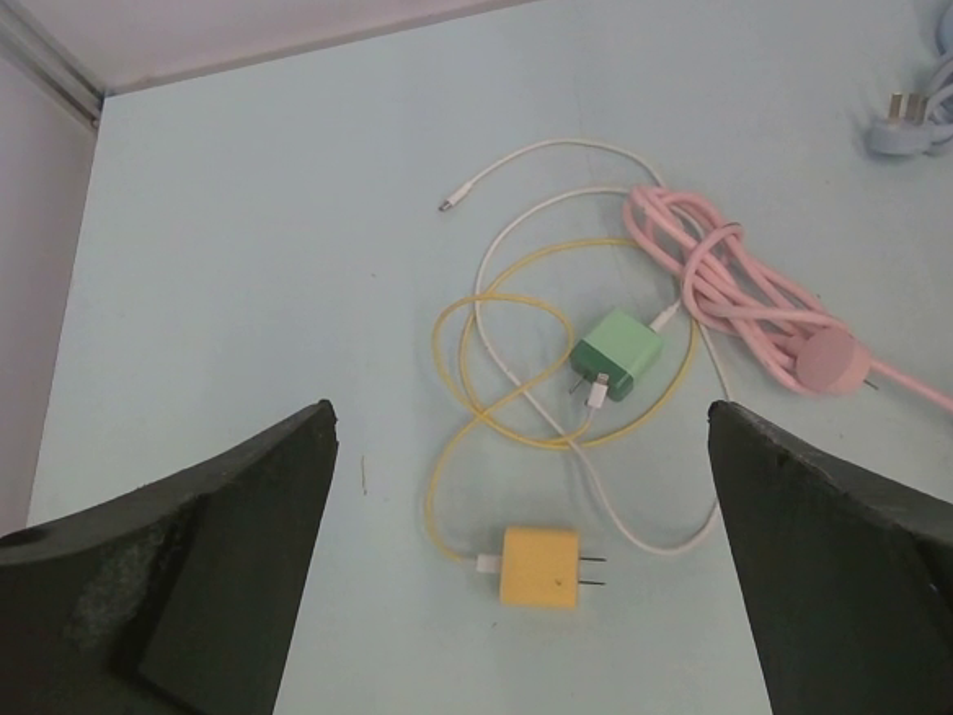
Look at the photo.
What distance along the pointing axis separates the jaws from the green charger?

16.3 cm

Gripper needs to go left or right to reach the green charger?

Right

